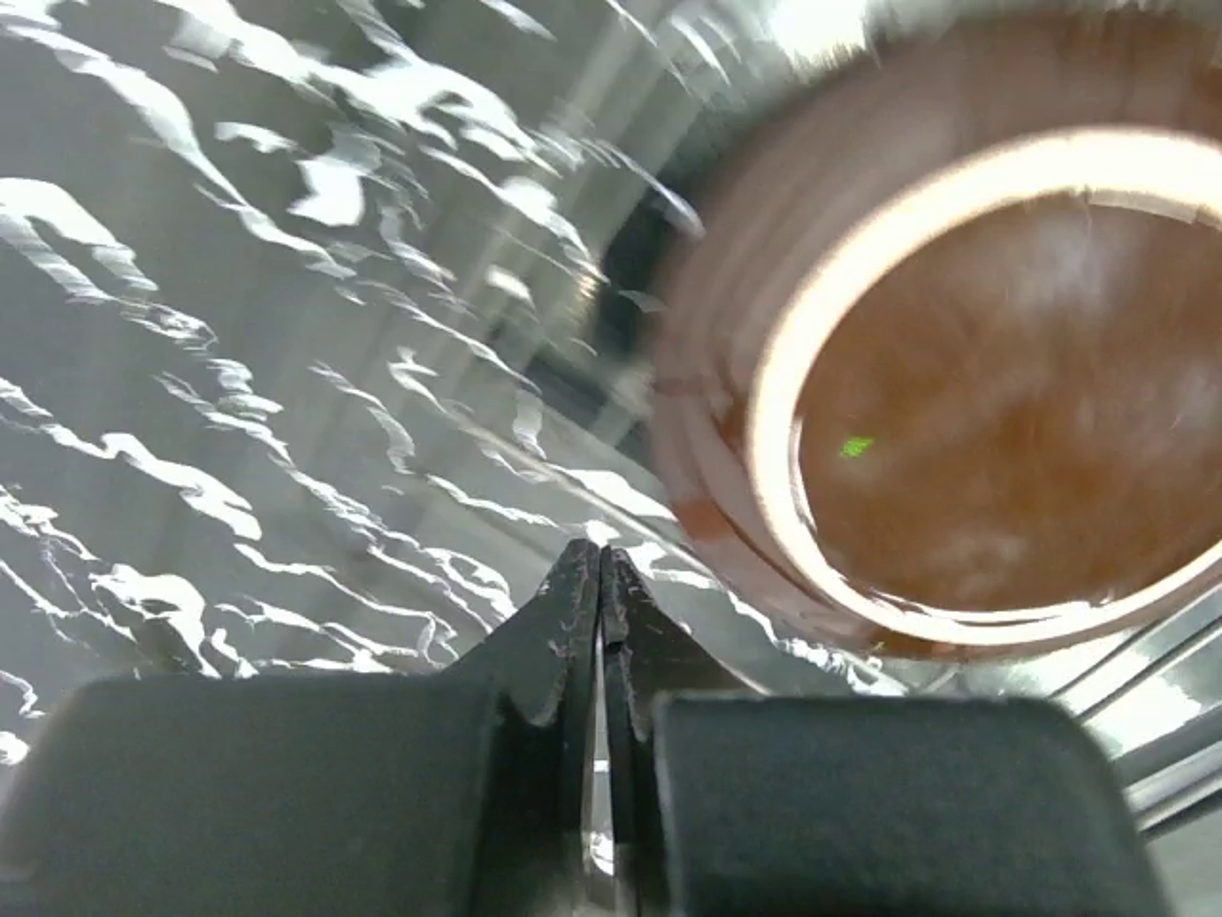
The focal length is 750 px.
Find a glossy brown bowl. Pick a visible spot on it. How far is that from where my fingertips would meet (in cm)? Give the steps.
Where the fingertips would meet: at (604, 562), depth ~ 14.9 cm
Glossy brown bowl: at (999, 440), depth ~ 15.6 cm
Forward = object depth - fingertip depth = 15.6 - 14.9 = 0.7 cm
Right of the fingertips ~ 8.3 cm
Down from the fingertips ~ -2.5 cm
Distance = sqrt(forward**2 + right**2 + down**2) = sqrt(0.7**2 + 8.3**2 + (-2.5)**2) = 8.7 cm
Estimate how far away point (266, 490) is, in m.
0.232
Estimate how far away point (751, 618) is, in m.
0.238
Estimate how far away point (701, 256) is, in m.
0.168
